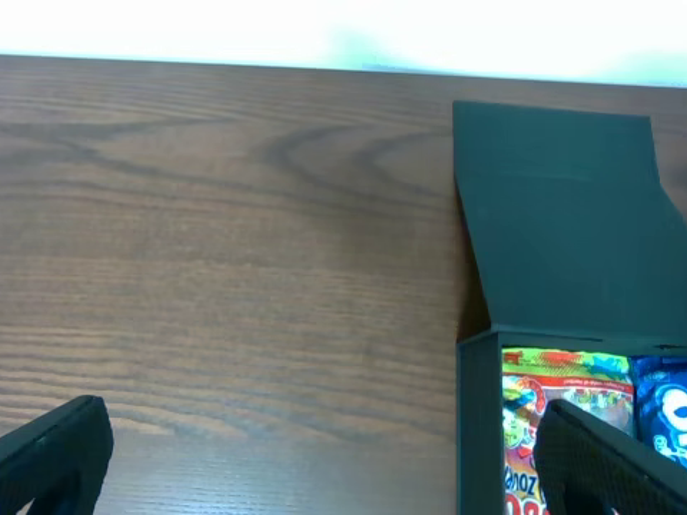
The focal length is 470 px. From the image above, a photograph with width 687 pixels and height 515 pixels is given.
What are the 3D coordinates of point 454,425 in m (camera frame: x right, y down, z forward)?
(0.089, 0.137, 0.381)

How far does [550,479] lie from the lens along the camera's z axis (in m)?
0.091

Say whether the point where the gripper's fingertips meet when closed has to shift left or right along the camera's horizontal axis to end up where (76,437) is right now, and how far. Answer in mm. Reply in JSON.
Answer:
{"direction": "left", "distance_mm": 43}

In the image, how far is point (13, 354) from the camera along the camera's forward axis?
0.369m

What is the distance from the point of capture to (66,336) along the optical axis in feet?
1.236

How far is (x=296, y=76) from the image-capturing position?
1.539ft

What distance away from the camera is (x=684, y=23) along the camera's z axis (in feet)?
1.503

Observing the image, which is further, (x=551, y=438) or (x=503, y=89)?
(x=503, y=89)

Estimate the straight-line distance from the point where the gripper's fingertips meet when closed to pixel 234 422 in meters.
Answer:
0.302

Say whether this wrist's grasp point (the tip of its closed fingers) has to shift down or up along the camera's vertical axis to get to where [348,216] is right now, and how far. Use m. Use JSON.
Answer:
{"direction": "up", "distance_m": 0.071}

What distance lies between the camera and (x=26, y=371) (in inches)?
14.43

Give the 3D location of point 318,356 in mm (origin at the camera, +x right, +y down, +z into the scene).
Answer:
(-22, 83, 389)

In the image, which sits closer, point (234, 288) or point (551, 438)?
point (551, 438)

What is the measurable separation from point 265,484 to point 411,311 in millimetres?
183

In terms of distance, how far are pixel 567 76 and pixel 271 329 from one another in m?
0.399

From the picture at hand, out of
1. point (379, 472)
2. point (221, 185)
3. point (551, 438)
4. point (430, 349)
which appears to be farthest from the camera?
point (221, 185)

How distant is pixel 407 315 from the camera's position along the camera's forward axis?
0.405m

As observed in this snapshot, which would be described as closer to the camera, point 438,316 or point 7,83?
point 438,316

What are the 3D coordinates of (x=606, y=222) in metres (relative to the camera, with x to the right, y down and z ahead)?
(0.227, -0.030, 0.413)

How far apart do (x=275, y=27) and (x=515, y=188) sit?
0.922 feet

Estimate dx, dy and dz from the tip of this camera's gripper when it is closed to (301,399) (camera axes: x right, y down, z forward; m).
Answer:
(-0.029, 0.082, 0.283)

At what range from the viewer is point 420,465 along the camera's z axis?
0.371 m

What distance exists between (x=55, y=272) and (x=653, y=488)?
441mm

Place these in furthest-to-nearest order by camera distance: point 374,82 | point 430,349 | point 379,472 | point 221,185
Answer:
point 374,82 → point 221,185 → point 430,349 → point 379,472

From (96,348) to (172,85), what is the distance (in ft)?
0.864

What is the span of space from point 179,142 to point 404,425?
0.327 meters

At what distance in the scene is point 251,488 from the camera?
0.356 m
